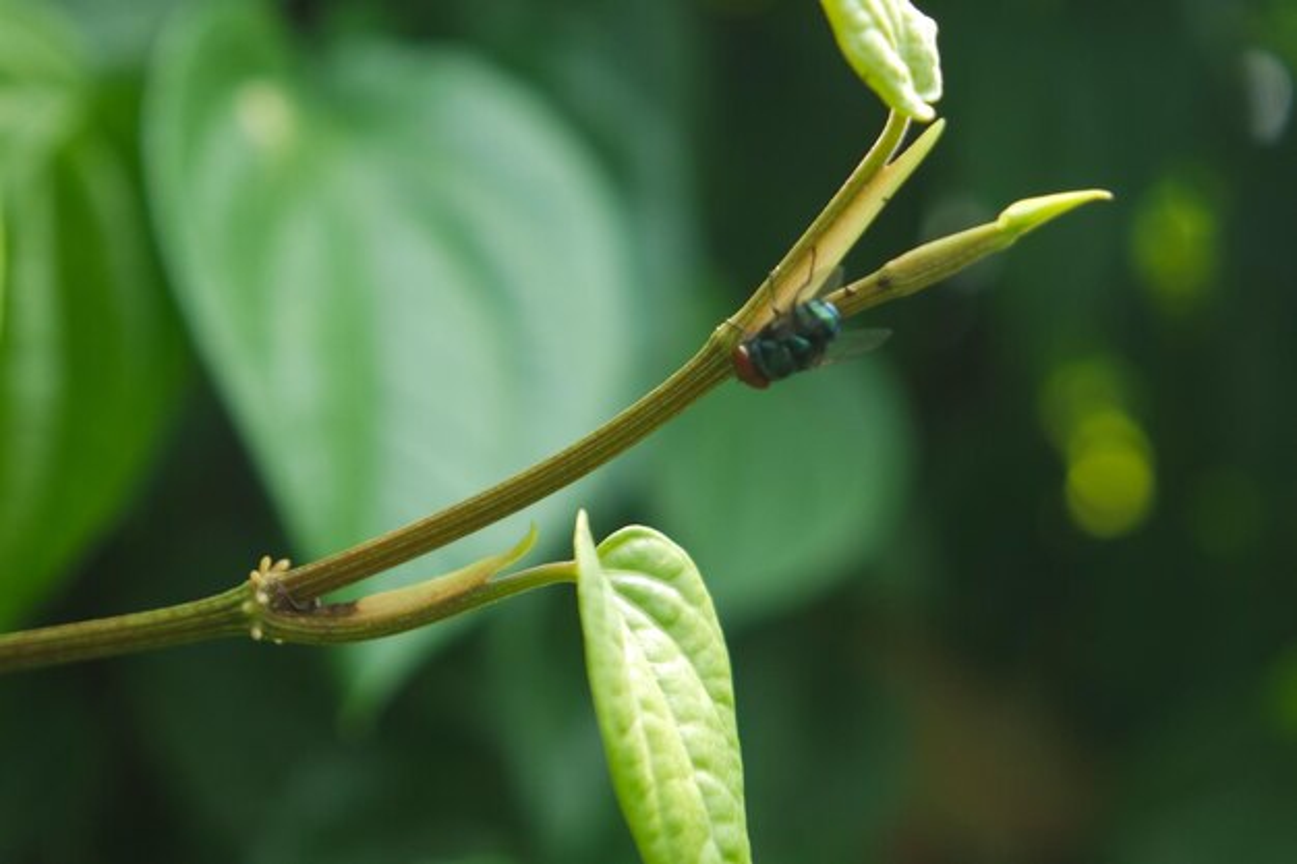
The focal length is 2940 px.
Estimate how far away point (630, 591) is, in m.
0.185
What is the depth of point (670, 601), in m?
0.184
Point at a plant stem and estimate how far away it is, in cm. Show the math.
Location: (521, 481)
Endpoints: (297, 597), (732, 365)
Size in pixels = √((732 − 297)² + (597 − 365)²) = 493 px
True size ≈ 2.8 cm
Depth = focal length × true size / size in pixels = 2940 × 2.8 / 493 = 16.7 cm
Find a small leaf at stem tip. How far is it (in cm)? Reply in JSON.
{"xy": [1045, 210], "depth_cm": 17.4}
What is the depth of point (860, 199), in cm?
17.6
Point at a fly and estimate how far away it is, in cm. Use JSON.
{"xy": [800, 340], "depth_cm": 18.5}
